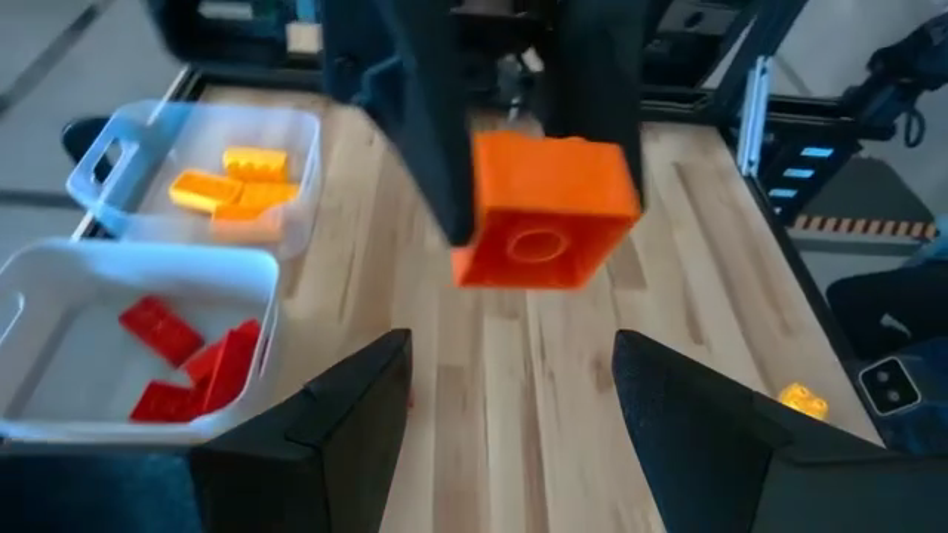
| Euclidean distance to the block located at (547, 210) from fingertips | 3.4 cm |
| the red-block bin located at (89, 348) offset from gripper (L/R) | Left: 33.0 cm |
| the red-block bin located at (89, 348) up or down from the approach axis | Down |
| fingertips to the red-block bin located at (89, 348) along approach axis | 24.7 cm |
